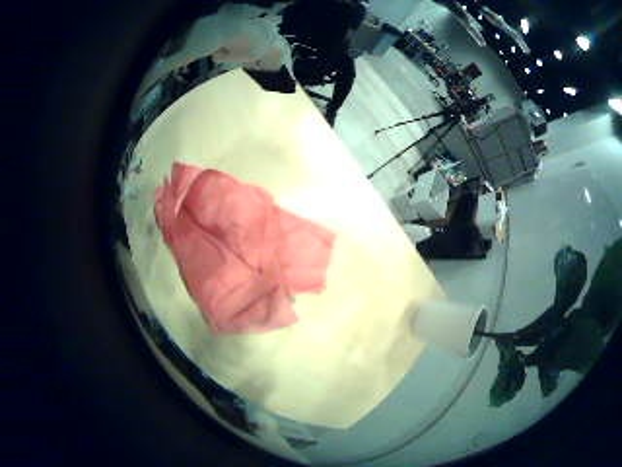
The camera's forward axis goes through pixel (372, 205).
Give the depth of the point at column 335, row 172 relative to the camera. Report lengths in cm. Just the number.
=> 37.6
What distance is the point at column 325, row 261 from the camera at? Report lengths in cm. Just the number.
=> 29.3
How far does the camera sit from the point at column 434, row 199? Report lengths in cm. Just the number.
=> 147.8
